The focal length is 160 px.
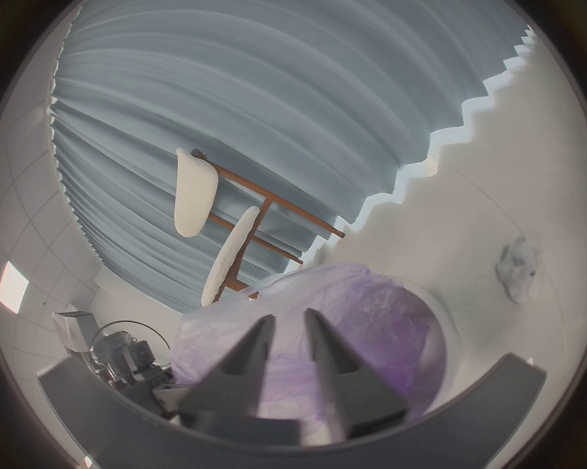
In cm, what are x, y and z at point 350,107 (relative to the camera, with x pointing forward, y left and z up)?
(40.9, -18.2, 41.4)

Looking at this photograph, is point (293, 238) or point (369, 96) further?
point (293, 238)

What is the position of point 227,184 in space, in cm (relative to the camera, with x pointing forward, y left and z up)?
(73.4, 33.3, 25.4)

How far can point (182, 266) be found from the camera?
1.196 meters

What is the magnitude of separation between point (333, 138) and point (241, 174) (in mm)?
405

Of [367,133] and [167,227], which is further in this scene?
[167,227]

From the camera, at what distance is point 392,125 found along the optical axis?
1.262 feet

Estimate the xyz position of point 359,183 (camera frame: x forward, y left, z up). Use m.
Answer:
(0.594, -0.265, 0.211)

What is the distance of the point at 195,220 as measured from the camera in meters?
0.702

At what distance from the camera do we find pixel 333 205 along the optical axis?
0.630 metres

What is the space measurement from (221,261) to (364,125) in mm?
615

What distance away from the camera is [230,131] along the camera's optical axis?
477 mm

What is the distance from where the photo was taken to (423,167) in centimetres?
46.1

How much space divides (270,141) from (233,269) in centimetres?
45.4

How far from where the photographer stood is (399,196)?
52.9cm

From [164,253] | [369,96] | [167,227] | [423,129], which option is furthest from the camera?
[164,253]

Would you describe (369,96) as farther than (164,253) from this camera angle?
No

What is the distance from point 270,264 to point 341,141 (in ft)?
2.667

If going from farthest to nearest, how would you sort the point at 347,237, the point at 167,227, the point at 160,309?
the point at 160,309 → the point at 167,227 → the point at 347,237

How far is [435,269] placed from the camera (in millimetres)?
312

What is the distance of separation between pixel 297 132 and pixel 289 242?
1.871ft

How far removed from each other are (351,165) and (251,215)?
1.269 feet

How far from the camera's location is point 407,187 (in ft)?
1.671
